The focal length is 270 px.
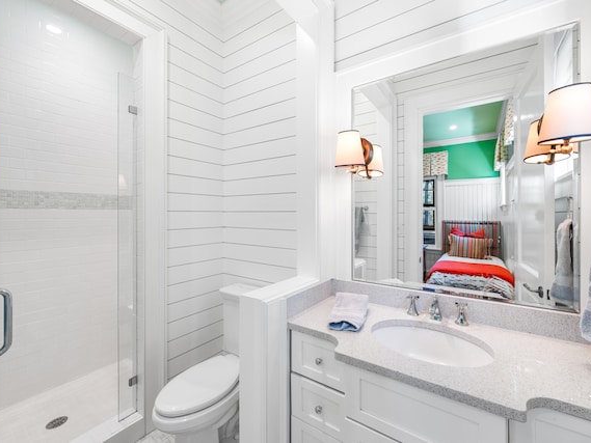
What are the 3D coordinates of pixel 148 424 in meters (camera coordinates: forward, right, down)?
(1.71, -0.90, 1.25)

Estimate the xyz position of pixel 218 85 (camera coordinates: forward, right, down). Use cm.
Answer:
(213, -59, -105)

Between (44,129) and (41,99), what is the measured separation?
0.21 m

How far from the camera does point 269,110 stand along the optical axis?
1.89m

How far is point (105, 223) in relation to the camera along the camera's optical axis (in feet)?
7.68

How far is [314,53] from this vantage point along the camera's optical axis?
1.45 metres

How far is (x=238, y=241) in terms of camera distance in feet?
6.79

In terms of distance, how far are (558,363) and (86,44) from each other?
11.0ft

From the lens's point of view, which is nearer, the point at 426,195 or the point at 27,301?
the point at 426,195

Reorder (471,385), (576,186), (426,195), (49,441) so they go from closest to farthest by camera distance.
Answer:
(471,385)
(576,186)
(426,195)
(49,441)

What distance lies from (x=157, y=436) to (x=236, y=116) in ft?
7.12

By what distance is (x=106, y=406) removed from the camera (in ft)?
6.33

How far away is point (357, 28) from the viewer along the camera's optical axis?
1486 mm

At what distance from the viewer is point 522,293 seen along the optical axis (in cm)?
112

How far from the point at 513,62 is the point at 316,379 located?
1572 millimetres

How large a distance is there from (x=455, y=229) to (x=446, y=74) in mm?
741

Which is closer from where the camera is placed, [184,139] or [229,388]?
[229,388]

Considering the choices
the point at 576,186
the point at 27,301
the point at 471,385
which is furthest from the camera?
the point at 27,301

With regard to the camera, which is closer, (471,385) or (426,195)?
(471,385)

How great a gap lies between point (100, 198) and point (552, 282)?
9.61ft

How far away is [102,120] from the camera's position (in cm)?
231

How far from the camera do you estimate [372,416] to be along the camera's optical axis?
3.01 feet

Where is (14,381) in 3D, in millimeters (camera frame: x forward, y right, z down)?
(1875, -1869, 1064)
